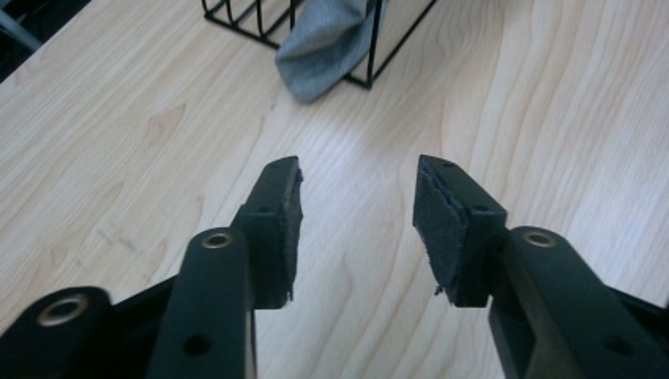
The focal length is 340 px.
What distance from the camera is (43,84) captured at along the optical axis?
0.934 feet

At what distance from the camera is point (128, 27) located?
0.968 ft

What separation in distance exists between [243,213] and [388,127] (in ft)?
0.463

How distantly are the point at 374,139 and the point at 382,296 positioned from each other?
0.291 feet

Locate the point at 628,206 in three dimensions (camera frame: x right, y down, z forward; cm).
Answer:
(13.9, 0.8, 16.1)

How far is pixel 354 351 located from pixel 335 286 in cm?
3.1

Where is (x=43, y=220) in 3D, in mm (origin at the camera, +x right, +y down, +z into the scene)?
(-193, 20, 225)

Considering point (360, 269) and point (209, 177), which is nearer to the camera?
point (360, 269)

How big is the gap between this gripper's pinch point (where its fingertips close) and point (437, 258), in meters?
0.030

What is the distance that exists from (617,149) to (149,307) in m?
0.213

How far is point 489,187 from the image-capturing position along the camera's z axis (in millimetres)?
177

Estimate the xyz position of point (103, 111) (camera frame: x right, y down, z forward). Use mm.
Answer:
(-175, -59, 257)

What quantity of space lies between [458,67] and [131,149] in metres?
0.224

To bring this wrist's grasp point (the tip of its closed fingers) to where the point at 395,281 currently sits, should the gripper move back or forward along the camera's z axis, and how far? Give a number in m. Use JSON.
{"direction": "forward", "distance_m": 0.055}

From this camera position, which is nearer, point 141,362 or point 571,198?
point 141,362

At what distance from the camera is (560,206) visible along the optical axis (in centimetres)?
16.7

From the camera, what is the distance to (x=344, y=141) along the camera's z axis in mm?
206

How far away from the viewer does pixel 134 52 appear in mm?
278

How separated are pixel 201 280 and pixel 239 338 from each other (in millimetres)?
17

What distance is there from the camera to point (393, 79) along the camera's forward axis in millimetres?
217

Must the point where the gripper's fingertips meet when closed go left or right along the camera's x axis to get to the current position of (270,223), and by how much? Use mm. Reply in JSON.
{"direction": "left", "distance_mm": 25}

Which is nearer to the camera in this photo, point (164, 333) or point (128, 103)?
point (164, 333)

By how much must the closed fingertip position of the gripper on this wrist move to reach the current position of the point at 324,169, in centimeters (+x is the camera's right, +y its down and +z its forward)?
(-1.6, -1.4, 8.9)

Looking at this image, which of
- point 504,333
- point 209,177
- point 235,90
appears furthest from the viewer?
point 235,90

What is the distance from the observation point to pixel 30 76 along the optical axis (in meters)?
0.293

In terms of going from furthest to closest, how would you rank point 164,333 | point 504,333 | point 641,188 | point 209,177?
point 209,177
point 641,188
point 504,333
point 164,333

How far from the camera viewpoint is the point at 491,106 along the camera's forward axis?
19.6cm
